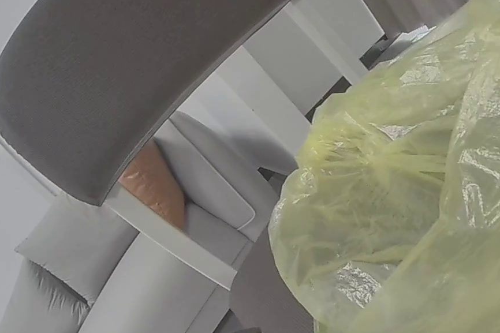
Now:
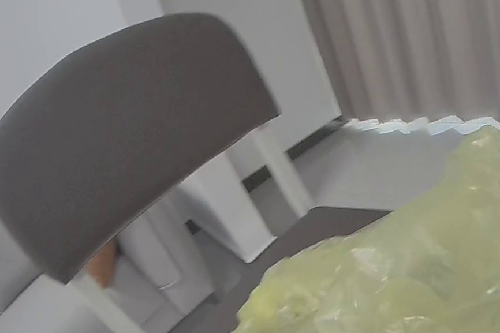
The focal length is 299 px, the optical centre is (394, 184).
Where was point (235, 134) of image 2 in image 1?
[266, 6]
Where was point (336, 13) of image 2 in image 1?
out of view
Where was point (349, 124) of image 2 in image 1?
[399, 40]
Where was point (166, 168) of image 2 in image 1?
[190, 48]
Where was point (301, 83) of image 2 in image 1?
[338, 10]
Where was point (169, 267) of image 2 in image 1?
[241, 207]
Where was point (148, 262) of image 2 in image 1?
[219, 208]
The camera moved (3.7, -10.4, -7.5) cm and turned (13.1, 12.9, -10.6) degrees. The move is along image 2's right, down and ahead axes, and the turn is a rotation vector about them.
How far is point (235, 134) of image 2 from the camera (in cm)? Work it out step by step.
Match in image 1: (266, 6)
Lens distortion: too large to triangulate
Depth by eye ~ 38.3 cm
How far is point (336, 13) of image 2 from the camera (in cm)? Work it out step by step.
Match in image 1: out of view, so can't triangulate
Depth by eye ~ 169.0 cm
